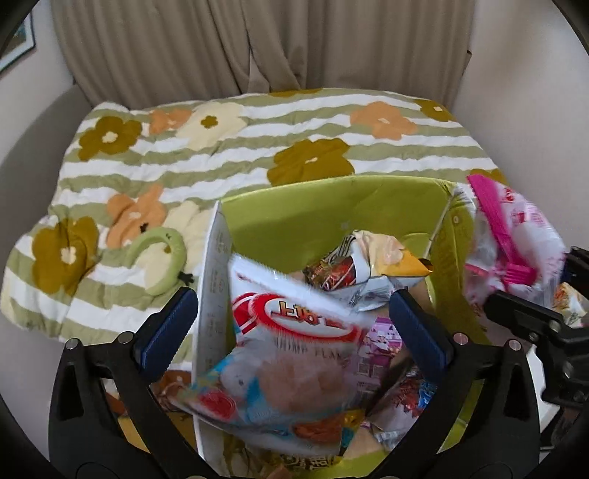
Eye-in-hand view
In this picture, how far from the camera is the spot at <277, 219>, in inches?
About 8.4 inches
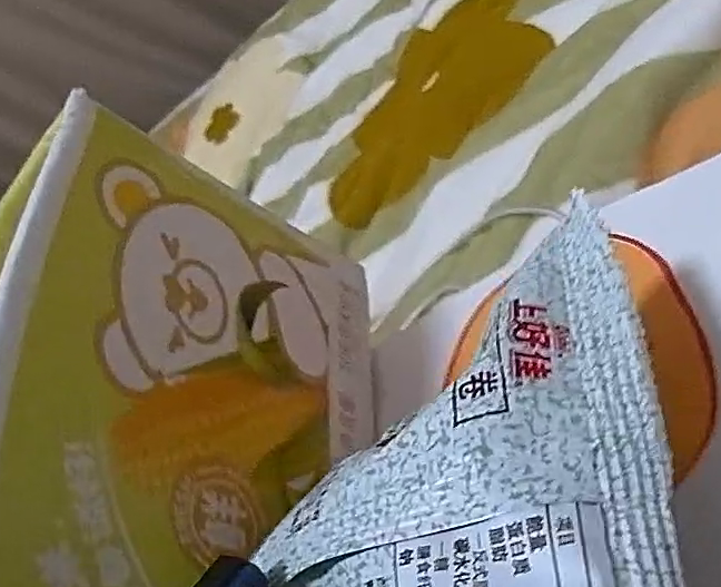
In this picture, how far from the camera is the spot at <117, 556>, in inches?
About 5.1 inches
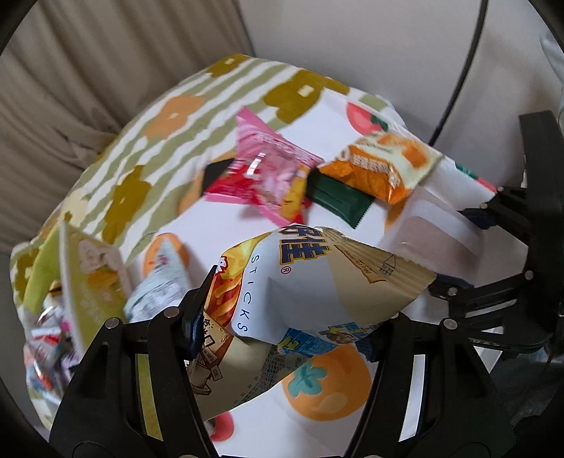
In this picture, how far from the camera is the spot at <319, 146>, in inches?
About 11.9 inches
